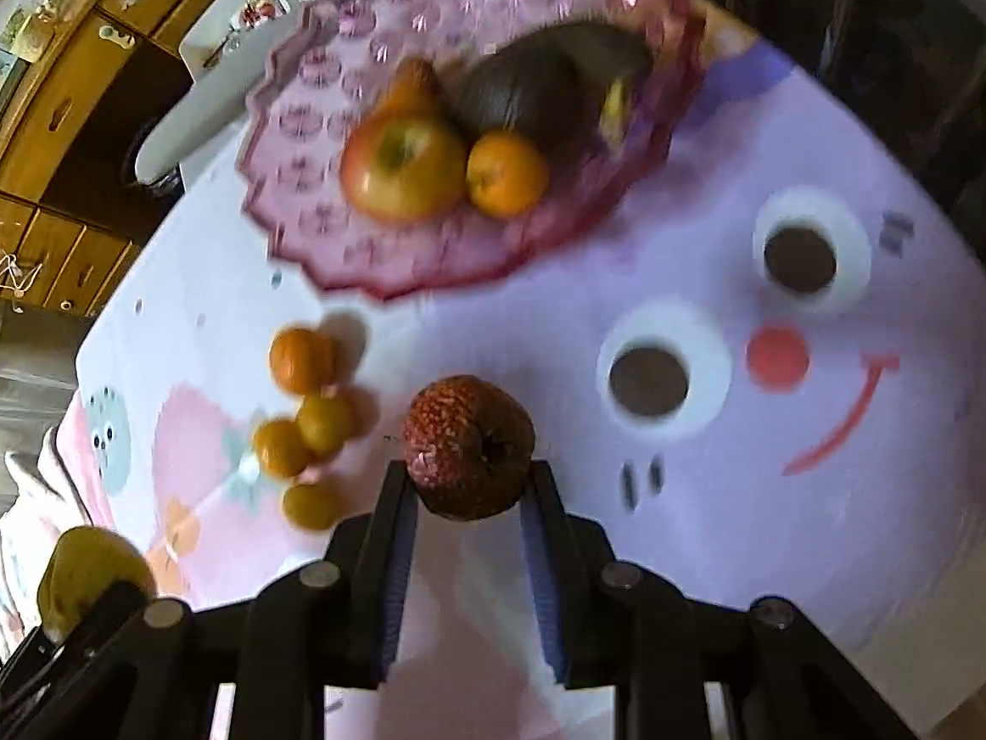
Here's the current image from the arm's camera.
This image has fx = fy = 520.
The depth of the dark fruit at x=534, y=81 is 240 mm.
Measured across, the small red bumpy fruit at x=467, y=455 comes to 29 mm.
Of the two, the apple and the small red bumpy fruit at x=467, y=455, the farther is the apple.
